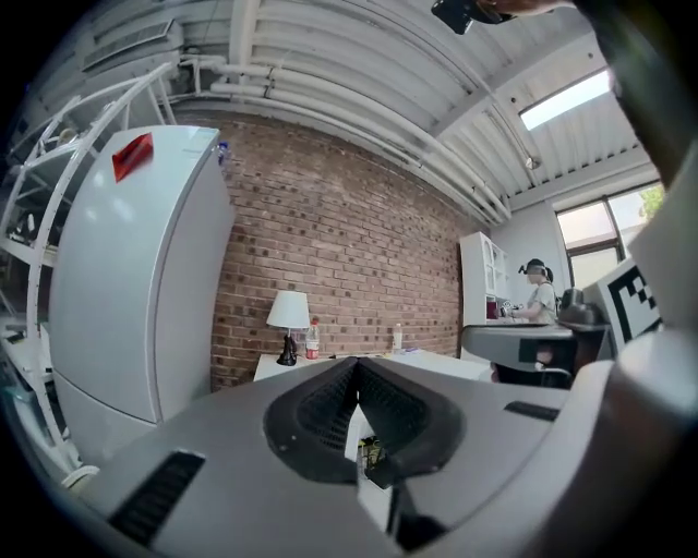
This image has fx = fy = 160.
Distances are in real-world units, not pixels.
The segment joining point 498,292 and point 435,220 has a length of 1.16 meters.
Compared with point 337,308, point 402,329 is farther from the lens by 0.20 meters.
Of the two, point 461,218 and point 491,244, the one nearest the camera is point 491,244.
